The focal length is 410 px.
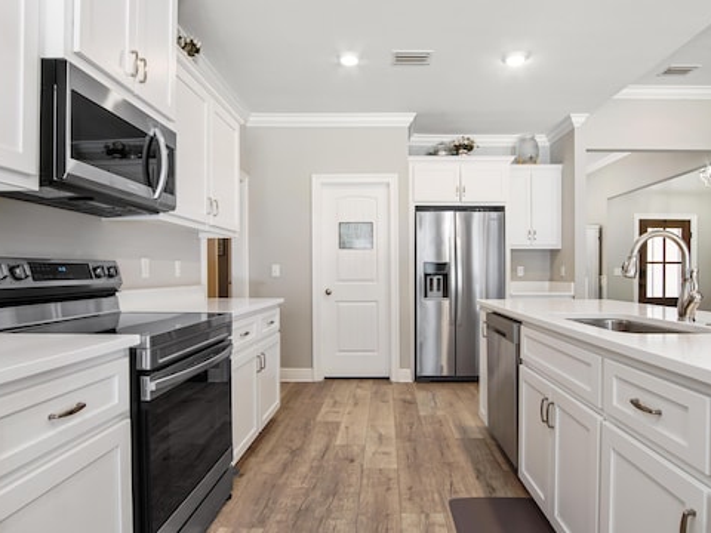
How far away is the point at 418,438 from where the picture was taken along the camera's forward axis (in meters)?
2.66

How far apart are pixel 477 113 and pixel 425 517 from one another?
3425 mm

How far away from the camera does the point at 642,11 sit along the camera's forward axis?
233 centimetres

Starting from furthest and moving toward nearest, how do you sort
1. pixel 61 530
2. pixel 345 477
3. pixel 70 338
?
pixel 345 477 → pixel 70 338 → pixel 61 530

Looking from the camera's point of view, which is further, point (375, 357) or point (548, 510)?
point (375, 357)

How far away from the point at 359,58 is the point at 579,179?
2465 millimetres

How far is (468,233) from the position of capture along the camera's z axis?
13.1 ft

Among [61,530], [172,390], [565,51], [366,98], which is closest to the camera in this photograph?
[61,530]

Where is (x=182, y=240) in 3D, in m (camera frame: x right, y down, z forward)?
(-1.11, -0.17, 2.77)

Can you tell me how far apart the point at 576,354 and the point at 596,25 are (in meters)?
2.24

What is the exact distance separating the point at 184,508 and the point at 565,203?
163 inches

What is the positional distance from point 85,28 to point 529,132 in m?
4.19

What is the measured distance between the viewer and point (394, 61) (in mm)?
2993

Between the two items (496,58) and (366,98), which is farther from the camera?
(366,98)

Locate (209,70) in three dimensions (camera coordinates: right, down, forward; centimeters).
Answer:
(-108, -146, 317)

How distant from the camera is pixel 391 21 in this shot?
2.52 metres

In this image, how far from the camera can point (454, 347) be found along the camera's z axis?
13.1ft

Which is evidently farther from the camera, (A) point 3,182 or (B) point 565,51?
(B) point 565,51

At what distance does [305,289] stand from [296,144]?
1.42 metres

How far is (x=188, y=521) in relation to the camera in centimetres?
157

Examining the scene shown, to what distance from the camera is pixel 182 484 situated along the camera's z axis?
5.02ft

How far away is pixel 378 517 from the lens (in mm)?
1835

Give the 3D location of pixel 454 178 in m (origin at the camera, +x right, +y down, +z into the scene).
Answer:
(0.99, -0.87, 4.06)
